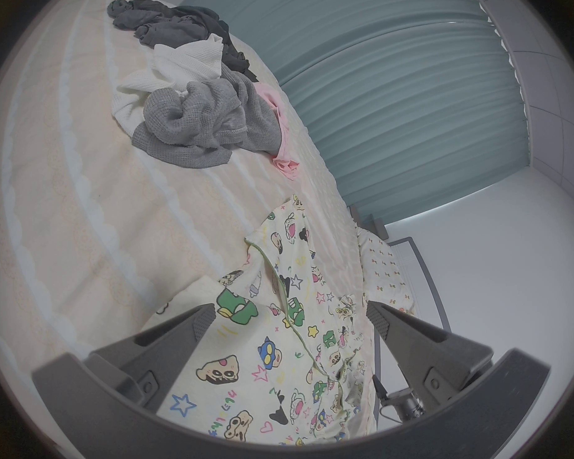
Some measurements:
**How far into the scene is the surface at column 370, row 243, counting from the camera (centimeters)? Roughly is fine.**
109

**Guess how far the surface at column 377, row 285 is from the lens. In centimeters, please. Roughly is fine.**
80

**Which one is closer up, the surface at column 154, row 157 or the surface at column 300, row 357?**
surface at column 154, row 157

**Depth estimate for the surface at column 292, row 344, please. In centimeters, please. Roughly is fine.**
22

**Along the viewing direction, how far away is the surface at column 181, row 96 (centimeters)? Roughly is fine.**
15

